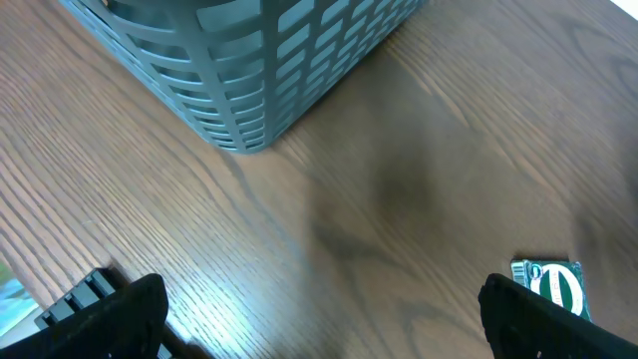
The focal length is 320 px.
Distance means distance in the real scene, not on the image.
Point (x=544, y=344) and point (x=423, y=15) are 456 mm apart.
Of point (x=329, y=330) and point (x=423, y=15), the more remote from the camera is point (x=423, y=15).
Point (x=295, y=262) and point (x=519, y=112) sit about 335 mm from each other.
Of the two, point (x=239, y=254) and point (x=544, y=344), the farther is point (x=239, y=254).
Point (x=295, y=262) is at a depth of 327 mm.
